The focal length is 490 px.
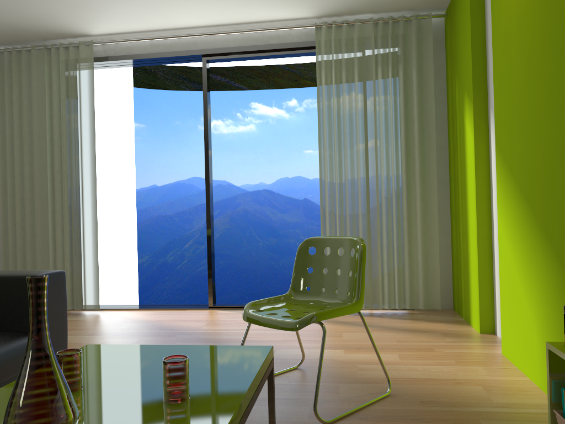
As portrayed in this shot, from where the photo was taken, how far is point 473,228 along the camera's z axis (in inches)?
140

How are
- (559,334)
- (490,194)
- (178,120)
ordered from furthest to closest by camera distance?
1. (178,120)
2. (490,194)
3. (559,334)

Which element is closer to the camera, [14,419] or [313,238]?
[14,419]

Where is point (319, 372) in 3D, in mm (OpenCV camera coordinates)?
(158, 679, 2074)

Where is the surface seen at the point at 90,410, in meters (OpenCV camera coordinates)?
(-0.54, 0.55, 1.37)

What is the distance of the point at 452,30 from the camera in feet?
13.4

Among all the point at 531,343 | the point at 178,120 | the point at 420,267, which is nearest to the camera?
the point at 531,343

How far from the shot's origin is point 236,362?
1771 millimetres

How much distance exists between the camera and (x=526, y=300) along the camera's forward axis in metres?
2.54

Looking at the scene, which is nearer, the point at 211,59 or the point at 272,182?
the point at 211,59

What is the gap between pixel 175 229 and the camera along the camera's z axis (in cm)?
1067

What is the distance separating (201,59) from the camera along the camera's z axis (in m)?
4.82

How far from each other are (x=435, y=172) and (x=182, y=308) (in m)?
2.64

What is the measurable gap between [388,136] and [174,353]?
3.02 meters

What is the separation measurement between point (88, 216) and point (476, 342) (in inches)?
140

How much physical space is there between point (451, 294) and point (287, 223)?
6615mm

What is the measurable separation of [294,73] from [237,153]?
7.07ft

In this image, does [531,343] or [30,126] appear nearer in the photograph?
[531,343]

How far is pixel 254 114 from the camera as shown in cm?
1086

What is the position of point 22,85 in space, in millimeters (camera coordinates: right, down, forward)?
(-2528, -1228, 4764)

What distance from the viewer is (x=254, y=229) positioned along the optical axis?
10.8 meters

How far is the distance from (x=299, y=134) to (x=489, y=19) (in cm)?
749

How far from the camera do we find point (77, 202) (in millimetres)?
4701
